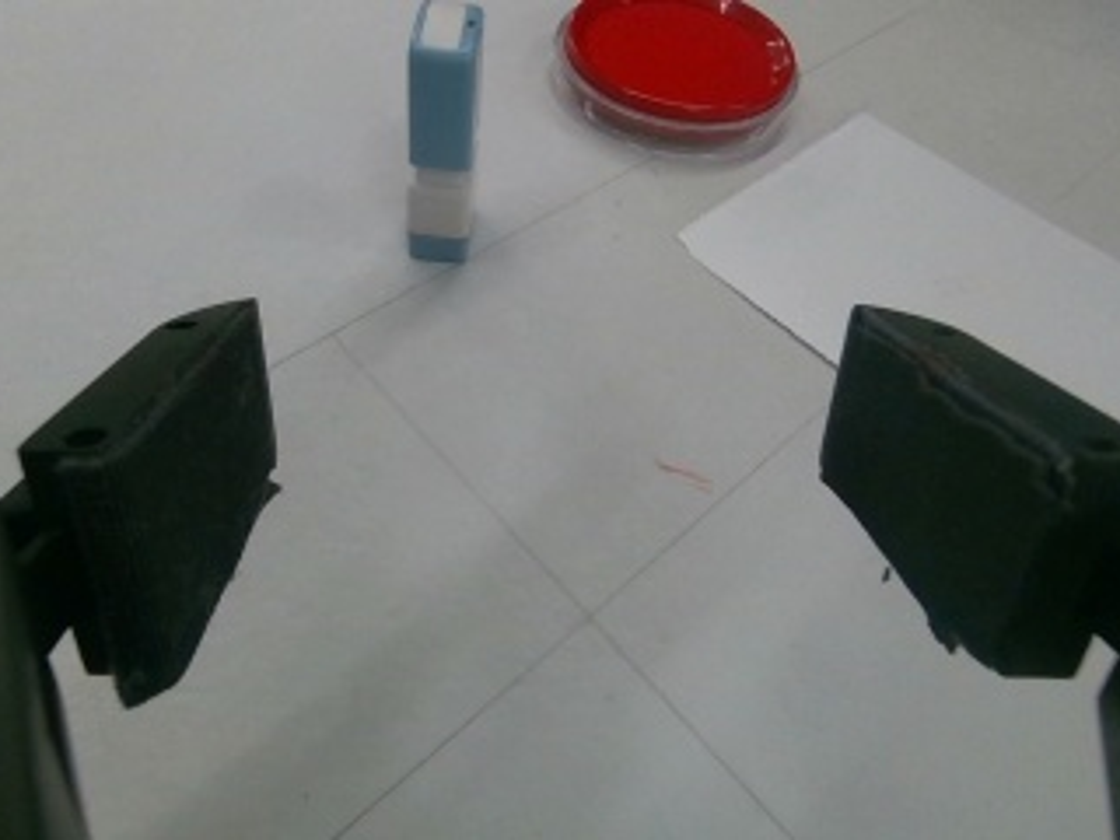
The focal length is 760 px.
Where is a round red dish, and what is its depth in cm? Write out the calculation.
Pixel: (687, 61)
Edge pixels: (572, 63), (796, 63)
Apparent span = 796 − 572 = 224 px
Real span ≈ 7.4 cm
Distance = focal length × real span ÷ apparent span = 760 × 7.4 ÷ 224 = 25.1 cm
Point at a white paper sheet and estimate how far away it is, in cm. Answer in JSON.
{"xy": [869, 225], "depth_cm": 22.6}
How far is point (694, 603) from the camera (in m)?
0.158
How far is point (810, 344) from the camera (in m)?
0.198
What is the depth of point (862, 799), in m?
0.140
